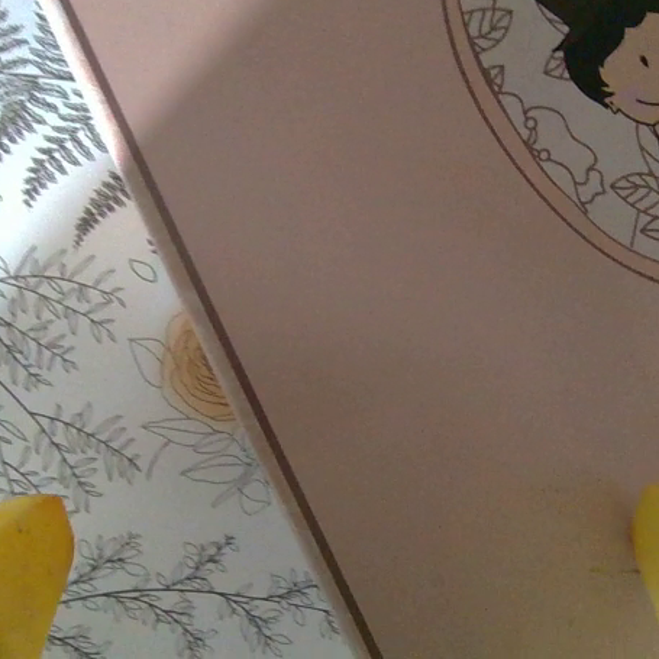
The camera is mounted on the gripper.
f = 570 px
### For the hand to aim right at the pink box seen at [451, 399], up or down according to its camera?
Up.

### Is the pink box seen at [451, 399] leftward or rightward of the gripper?
Right.

### Forward gap along the gripper's pointing direction between gripper tips and the pink box seen at [451, 399]? In cm, please. Round it.
Approximately 2 cm.

